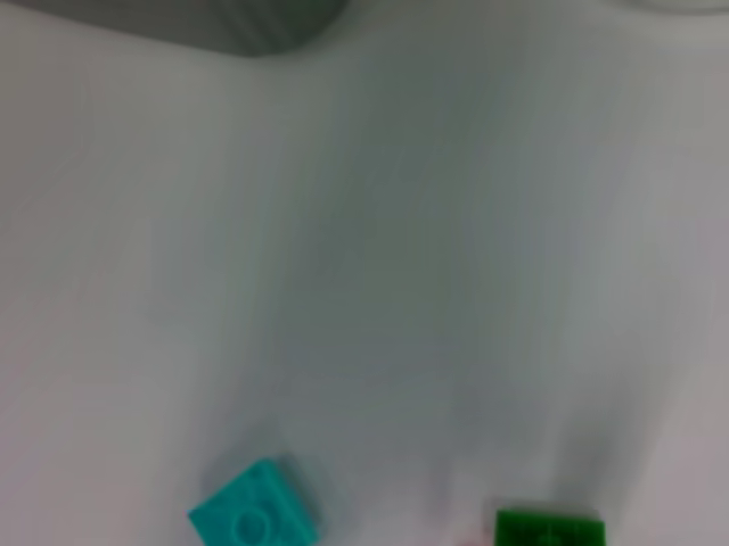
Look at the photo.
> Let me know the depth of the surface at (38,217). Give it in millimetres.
281 mm
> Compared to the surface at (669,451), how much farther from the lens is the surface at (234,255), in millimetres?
44 mm
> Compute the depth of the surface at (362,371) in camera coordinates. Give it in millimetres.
239 mm
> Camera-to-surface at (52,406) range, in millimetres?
265 mm
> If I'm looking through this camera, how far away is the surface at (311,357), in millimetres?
244 mm
